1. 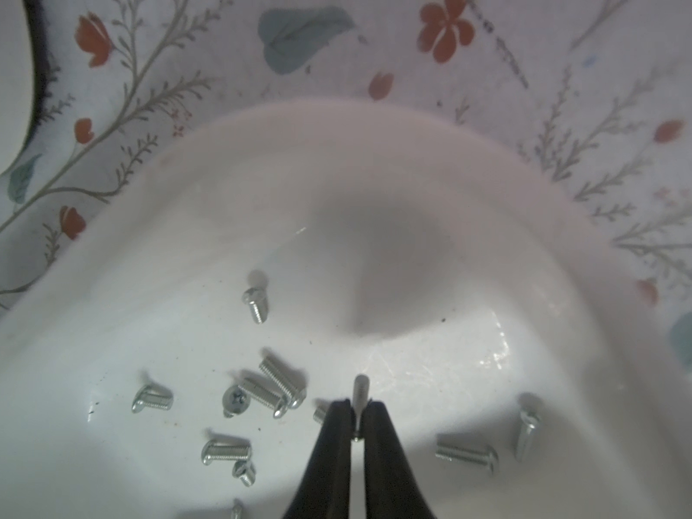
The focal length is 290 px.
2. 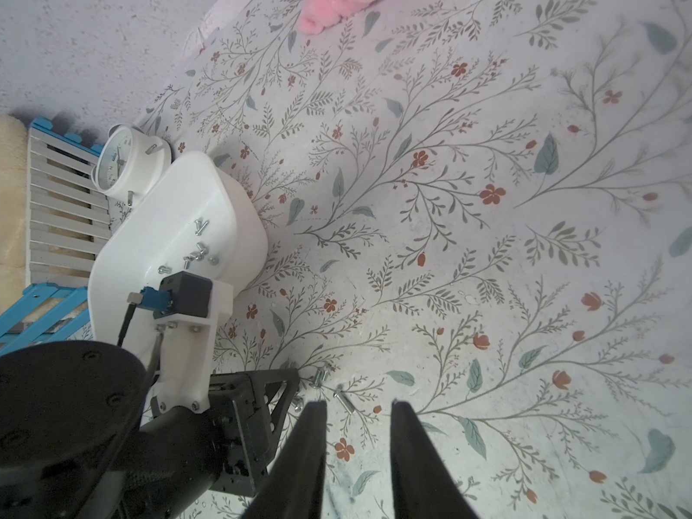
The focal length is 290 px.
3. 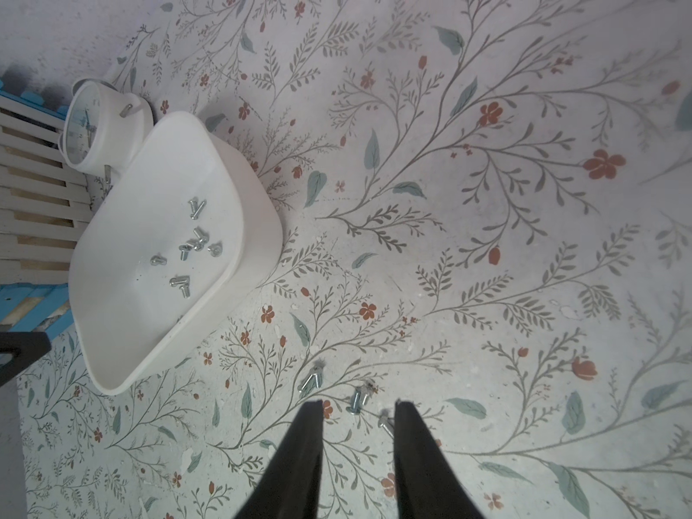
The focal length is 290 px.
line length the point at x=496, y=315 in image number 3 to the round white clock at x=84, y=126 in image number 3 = 50.7 centimetres
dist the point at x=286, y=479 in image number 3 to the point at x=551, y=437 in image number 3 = 19.0 centimetres
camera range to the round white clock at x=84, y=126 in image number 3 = 37.6 centimetres
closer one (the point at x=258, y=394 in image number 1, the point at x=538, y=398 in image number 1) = the point at x=538, y=398 in image number 1
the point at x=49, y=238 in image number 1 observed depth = 14.5 centimetres
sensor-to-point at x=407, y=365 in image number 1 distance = 11.7 centimetres
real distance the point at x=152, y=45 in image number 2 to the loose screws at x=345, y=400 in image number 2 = 60.4 centimetres
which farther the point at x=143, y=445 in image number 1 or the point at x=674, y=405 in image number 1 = the point at x=143, y=445 in image number 1
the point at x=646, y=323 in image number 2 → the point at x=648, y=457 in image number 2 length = 7.8 centimetres
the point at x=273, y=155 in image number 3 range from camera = 29.0 centimetres
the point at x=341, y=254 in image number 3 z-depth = 25.1 centimetres
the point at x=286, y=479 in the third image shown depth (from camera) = 6.4 centimetres
